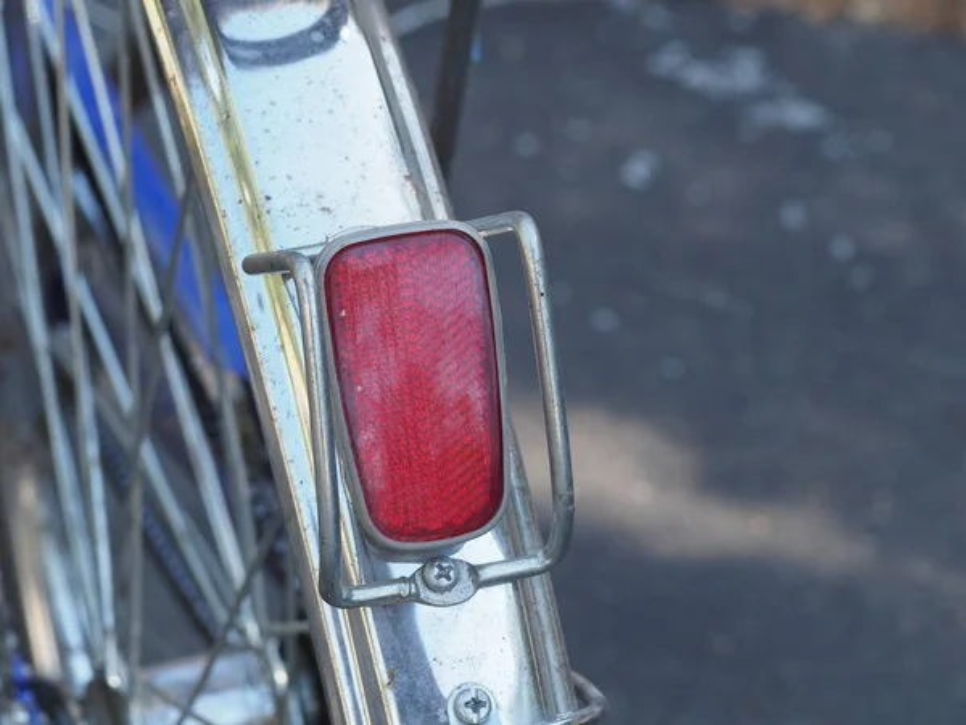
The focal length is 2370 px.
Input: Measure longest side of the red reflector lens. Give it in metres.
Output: close to 0.078 m
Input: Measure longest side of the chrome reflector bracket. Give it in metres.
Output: close to 0.095 m
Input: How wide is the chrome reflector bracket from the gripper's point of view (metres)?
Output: roughly 0.063 m
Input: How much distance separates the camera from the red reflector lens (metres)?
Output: The depth is 0.605 m.
